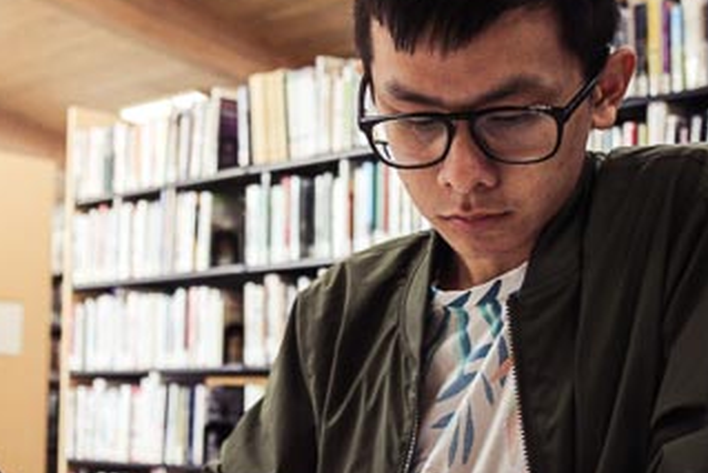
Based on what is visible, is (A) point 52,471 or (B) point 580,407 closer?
(B) point 580,407

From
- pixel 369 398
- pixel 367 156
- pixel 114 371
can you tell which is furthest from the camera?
pixel 114 371

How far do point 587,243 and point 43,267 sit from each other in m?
4.69

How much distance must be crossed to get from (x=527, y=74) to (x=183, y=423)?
3585 millimetres

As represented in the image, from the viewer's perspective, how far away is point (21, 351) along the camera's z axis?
5331 mm

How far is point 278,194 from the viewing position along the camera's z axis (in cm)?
416

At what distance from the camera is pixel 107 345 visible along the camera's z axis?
4802mm

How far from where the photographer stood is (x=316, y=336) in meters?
1.28

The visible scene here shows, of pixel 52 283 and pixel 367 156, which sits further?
pixel 52 283

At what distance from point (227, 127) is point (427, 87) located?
3493 millimetres

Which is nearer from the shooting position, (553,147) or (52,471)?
(553,147)

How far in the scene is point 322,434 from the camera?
122 centimetres

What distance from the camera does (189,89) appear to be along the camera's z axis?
8.30 meters

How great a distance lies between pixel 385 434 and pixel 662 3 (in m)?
2.52

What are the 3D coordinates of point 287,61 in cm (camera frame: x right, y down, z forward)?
(-42, -110, 743)

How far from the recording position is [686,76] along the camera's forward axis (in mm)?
3302

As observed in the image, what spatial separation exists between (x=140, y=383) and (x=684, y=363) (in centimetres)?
404

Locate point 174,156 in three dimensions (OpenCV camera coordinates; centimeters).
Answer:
(-71, -31, 462)

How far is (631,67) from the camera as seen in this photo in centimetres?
112

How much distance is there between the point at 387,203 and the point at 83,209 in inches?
70.3

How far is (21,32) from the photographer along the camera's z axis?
7610 millimetres

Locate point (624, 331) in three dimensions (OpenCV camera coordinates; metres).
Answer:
(0.23, 0.08, 1.03)

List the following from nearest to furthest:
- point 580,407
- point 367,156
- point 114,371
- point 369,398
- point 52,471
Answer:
point 580,407, point 369,398, point 367,156, point 114,371, point 52,471
